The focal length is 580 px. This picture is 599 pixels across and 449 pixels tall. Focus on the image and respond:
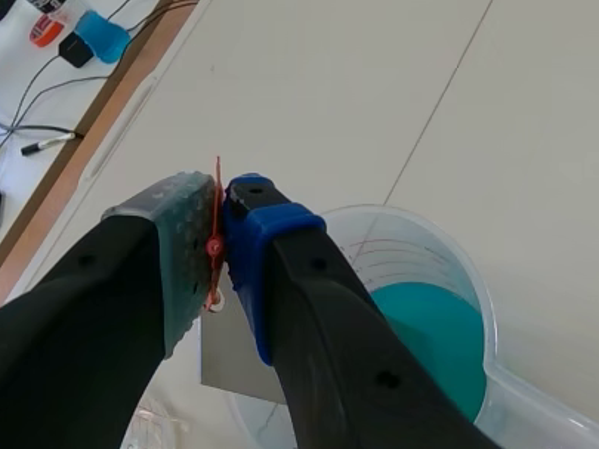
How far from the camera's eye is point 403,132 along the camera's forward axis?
326 millimetres

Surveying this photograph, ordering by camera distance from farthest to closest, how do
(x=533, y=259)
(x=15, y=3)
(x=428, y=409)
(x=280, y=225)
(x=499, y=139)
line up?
1. (x=15, y=3)
2. (x=499, y=139)
3. (x=533, y=259)
4. (x=280, y=225)
5. (x=428, y=409)

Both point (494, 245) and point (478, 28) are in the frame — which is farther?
point (478, 28)

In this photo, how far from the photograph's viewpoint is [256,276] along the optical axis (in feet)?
0.352

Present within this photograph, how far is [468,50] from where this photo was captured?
32.6 centimetres

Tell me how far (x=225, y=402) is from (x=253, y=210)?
225mm

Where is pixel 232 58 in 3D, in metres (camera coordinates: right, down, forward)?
(-0.051, -0.128, 0.436)

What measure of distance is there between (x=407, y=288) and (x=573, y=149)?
0.348 feet

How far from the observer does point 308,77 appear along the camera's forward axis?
385 mm

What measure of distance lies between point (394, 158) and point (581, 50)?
0.108m

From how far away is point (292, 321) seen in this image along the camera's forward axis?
91mm

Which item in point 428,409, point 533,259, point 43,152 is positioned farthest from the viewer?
point 43,152

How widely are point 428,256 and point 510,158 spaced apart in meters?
0.097

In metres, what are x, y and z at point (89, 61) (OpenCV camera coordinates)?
(-0.382, -0.297, 1.018)

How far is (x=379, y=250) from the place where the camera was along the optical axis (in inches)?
8.89

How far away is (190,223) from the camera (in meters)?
0.115

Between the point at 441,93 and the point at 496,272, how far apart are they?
111 mm

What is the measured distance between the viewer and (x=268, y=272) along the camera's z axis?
0.105m

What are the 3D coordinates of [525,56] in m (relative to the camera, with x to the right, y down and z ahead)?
(0.120, -0.089, 0.305)

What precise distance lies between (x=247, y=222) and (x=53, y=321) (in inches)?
1.74

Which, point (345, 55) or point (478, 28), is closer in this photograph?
point (478, 28)

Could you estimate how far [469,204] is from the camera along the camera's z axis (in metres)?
0.287

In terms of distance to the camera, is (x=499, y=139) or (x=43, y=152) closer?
(x=499, y=139)
